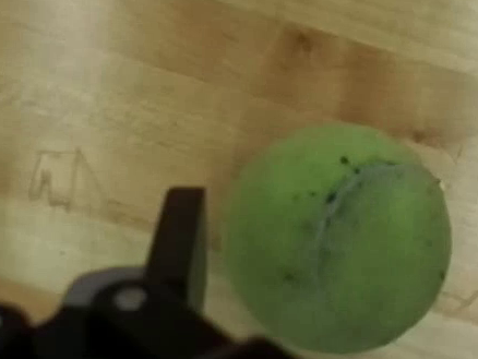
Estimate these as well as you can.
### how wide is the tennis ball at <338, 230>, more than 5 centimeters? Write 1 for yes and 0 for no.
1

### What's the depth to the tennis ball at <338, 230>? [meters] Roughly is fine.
about 0.21 meters

